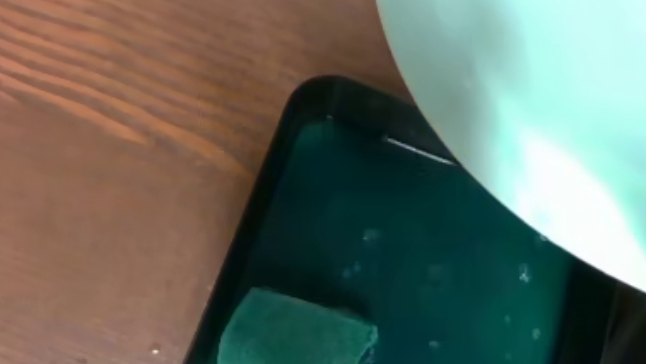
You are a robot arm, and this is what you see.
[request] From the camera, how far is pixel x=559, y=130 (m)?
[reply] In camera coordinates, pixel x=559, y=130 has a depth of 0.153 meters.
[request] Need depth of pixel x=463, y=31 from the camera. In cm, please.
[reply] Looking through the camera, pixel x=463, y=31 is about 14.7 centimeters away.
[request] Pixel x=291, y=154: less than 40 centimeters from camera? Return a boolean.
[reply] True
